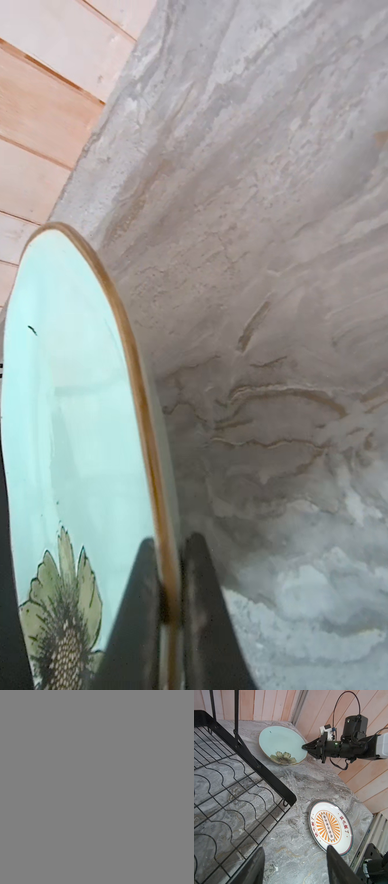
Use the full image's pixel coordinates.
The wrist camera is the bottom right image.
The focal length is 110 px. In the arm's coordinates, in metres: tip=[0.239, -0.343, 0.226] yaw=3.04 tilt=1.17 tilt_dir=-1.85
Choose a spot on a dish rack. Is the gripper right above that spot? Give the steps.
Dish rack: pixel (271, 777)
Going straight down, the gripper lands at: (259, 871)
Offset right in the picture ≈ -0.014 m (as if seen from straight overhead; perspective puts the point's pixel right of the landing spot)
Offset up in the picture ≈ 0.217 m
Picture right, in the arm's axes = (cos(yaw), sin(yaw)) = (cos(3.04), sin(3.04)) = (-0.995, 0.101)
Picture up, in the arm's axes = (-sin(yaw), cos(yaw)) = (-0.101, -0.995)
Move = offset right × picture right + offset up × picture up = -0.014 × (-0.995, 0.101) + 0.217 × (-0.101, -0.995) = (-0.008, -0.217) m
Goal = tip + move = (0.239, -0.343) + (-0.008, -0.217) = (0.231, -0.560) m
Length of the move = √((-0.008)² + (-0.217)²) = 0.217 m
Lined up (within 0.02 m)? 0.217 ≥ 0.02, so no
